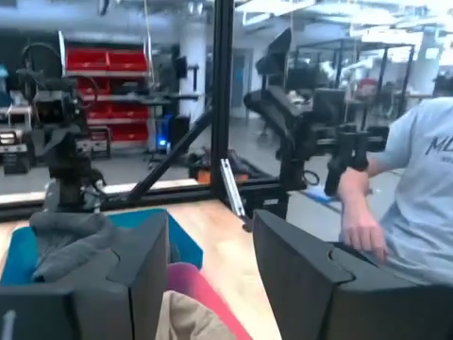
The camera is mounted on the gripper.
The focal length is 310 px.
Q: What's the left/right, up/down, in/out move that gets the jaws onto the blue bin at pixel 22,258? Measure in cm. Reply in plain English.
A: Travel 24.6 cm to the left, 21.1 cm down and 27.3 cm forward.
